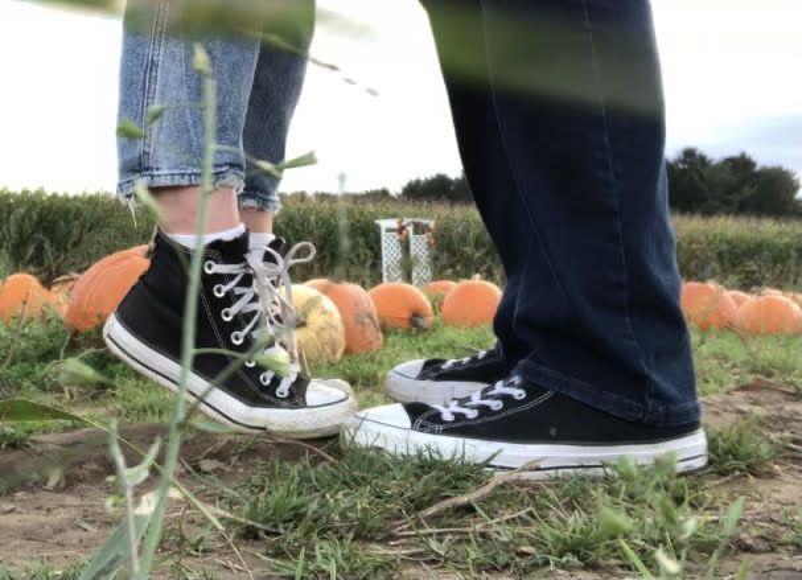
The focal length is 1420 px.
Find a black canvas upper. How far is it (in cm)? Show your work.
Position in the image: (539, 422)
Edge pixels: (407, 411), (695, 430)
Size in the image = sqrt((695 - 407)^2 + (430 - 411)^2) = 289 px
Actual size: about 23.7 cm
Depth = focal length * actual size / size in the image = 1420 * 23.7 / 289 = 116.4 cm
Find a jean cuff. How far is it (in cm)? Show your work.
Position in the image: (608, 398)
Edge pixels: (513, 371), (696, 420)
Size in the image = sqrt((696 - 513)^2 + (420 - 371)^2) = 189 px
Actual size: about 15.6 cm
Depth = focal length * actual size / size in the image = 1420 * 15.6 / 189 = 117.2 cm
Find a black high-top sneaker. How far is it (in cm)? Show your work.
Position in the image: (523, 434)
Edge pixels: (346, 423), (706, 444)
Size in the image = sqrt((706 - 346)^2 + (444 - 423)^2) = 361 px
Actual size: about 29.6 cm
Depth = focal length * actual size / size in the image = 1420 * 29.6 / 361 = 116.4 cm
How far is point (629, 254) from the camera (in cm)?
111.6
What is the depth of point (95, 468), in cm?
116.3
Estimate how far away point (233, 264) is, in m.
1.19
